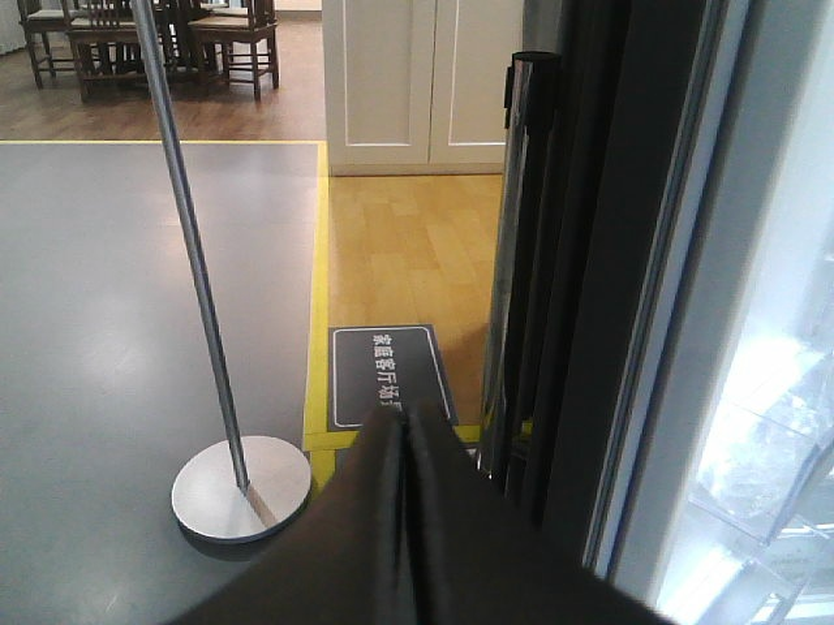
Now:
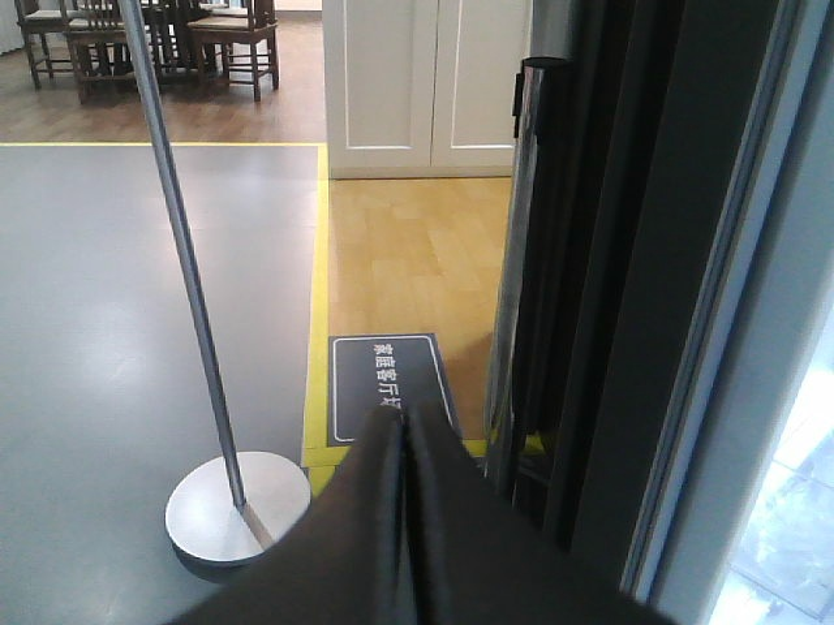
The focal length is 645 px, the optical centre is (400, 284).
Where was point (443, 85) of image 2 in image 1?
[441, 83]
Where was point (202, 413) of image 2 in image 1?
[206, 400]
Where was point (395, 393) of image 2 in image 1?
[393, 382]
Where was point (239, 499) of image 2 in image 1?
[242, 480]
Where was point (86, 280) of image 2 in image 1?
[91, 274]
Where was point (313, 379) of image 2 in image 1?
[313, 368]
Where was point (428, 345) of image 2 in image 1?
[425, 336]
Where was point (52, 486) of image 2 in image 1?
[61, 469]
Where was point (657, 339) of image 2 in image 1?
[618, 292]
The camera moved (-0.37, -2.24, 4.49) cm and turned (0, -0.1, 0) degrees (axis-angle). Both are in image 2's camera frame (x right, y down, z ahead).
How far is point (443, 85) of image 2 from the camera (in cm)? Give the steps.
Same point in image 1: (441, 83)
Lens distortion: small
With the camera's turn undone = (441, 83) rotated by (0, 0.1, 0) degrees = (442, 83)
Parallax in y = 83 − 85 = -2 px, too small to triangulate
Depth by eye ≈ 293.8 cm
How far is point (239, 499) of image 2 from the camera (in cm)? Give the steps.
Same point in image 1: (242, 480)
Lens distortion: small
With the camera's turn undone = (242, 480) rotated by (0, 0.1, 0) degrees = (243, 480)
Parallax in y = 480 − 499 = -19 px
Pixels from centre = 480 − 284 = 196 px
Depth = (focal length × move down − pixels from centre × move ahead) ÷ parallax = (645 × (-2.24) − 196 × 4.49) ÷ (-19) = (-1444.8 − 880.04) ÷ (-19) = -2324.84 ÷ (-19) = 122.4 cm
